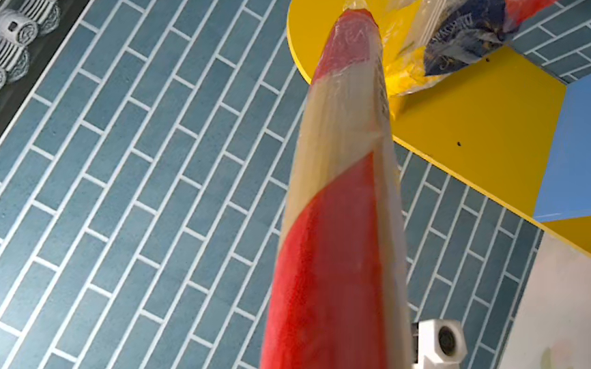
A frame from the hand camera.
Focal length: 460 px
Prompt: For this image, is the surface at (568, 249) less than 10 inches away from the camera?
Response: no

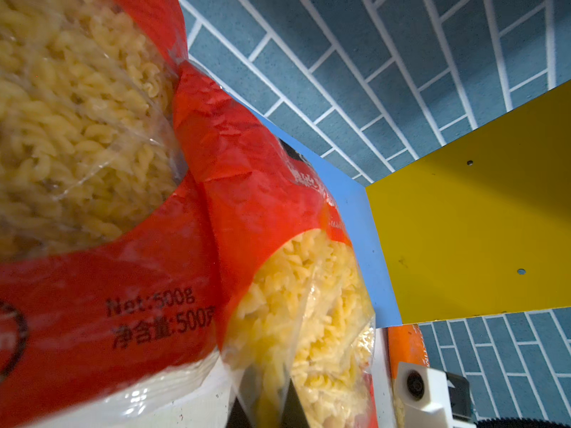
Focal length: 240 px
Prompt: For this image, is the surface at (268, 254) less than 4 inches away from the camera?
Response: yes

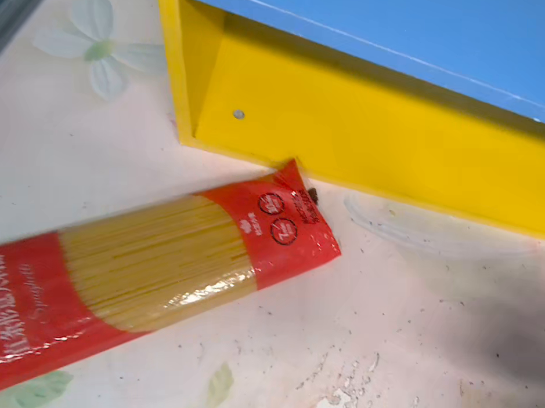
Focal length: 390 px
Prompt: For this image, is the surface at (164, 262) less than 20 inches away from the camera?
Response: yes

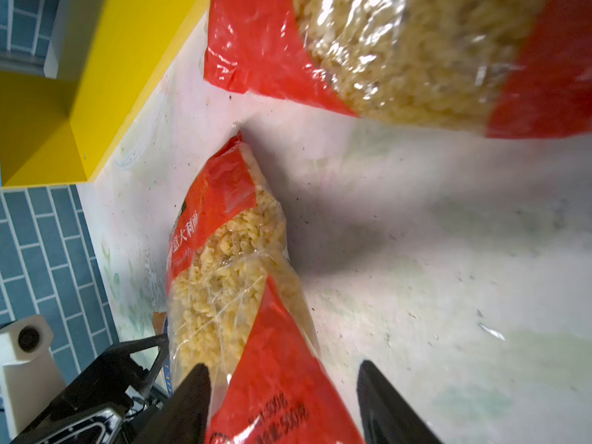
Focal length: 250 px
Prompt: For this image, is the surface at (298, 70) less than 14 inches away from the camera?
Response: yes

